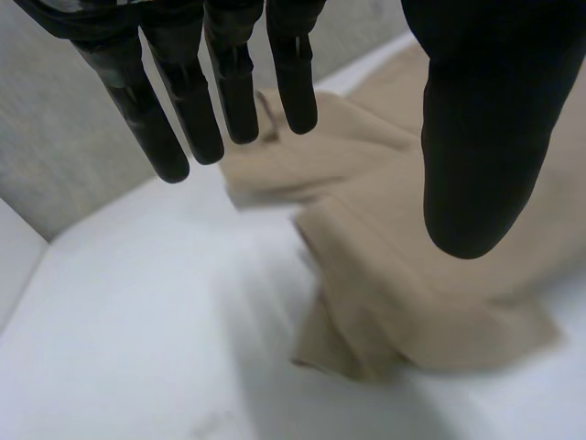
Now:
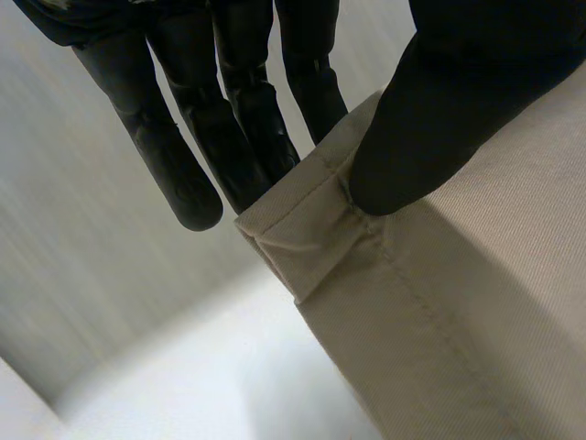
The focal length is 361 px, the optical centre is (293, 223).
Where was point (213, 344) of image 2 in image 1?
[169, 190]
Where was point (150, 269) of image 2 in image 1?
[115, 129]
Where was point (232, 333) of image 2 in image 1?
[183, 182]
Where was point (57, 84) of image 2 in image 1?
out of view
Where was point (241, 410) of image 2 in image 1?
[186, 225]
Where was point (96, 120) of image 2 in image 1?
out of view
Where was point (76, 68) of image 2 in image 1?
out of view
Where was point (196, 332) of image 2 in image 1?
[156, 184]
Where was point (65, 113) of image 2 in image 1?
out of view
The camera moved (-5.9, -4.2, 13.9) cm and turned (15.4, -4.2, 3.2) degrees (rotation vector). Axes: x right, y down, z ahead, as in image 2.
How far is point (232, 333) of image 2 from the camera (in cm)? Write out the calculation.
Match in image 1: (183, 182)
Lens distortion: small
Corrected for the turn = (183, 182) rotated by (-15.4, 4.2, -3.2) degrees = (211, 285)
Parallax in y = 285 − 333 = -48 px
Pixels from centre = 285 − 223 = 62 px
Depth = (focal length × move down − pixels from centre × move ahead) / parallax = (361 × (-4.2) − 62 × 13.9) / (-48) = (-1516.2 − 861.8) / (-48) = -2378 / (-48) = 49.5 cm
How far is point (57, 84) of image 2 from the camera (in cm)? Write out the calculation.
Match in image 1: out of view, so can't triangulate
Estimated depth ≈ 47.6 cm
